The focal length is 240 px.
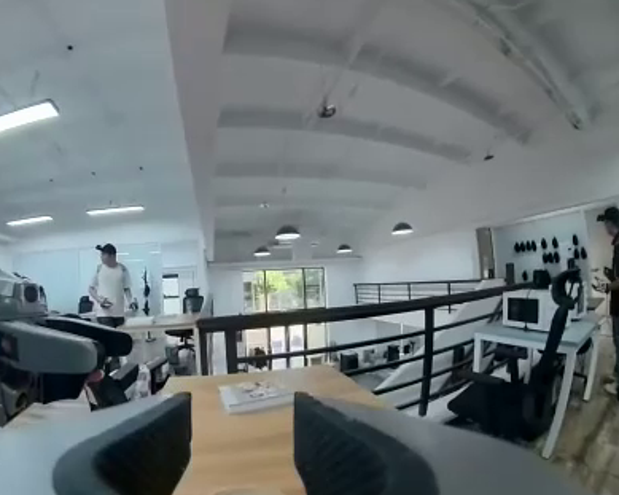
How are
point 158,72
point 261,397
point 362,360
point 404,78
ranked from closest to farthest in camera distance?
point 261,397, point 158,72, point 404,78, point 362,360

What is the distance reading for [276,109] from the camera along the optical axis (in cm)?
333.4

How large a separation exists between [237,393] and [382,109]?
164.20 inches

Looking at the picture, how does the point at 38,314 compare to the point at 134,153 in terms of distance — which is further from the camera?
the point at 134,153

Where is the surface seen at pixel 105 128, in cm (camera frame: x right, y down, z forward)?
(-281.8, -190.4, 256.9)

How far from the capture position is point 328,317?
135.4cm

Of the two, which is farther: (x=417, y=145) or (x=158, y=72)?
(x=417, y=145)

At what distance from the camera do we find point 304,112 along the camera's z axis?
3512 mm

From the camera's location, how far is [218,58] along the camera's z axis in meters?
0.88

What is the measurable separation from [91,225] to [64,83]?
3938mm

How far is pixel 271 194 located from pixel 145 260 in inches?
136.43

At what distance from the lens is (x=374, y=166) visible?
218.44 inches

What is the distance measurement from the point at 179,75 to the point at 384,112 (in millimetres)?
3566

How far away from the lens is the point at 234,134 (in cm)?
368.0

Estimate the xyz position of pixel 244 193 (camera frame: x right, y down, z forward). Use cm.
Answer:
(-151.7, -133.0, 561.9)

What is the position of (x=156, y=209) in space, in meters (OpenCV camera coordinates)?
(-3.599, -1.028, 5.018)

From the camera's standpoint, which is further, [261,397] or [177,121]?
[177,121]

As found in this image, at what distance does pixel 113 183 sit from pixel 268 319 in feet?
17.16

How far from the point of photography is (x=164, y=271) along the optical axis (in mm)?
4954

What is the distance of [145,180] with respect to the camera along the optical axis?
4370 millimetres

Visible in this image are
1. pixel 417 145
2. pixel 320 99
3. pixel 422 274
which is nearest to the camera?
pixel 320 99

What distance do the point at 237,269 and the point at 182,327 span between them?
184.47 inches

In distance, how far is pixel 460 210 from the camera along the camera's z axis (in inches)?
227.45
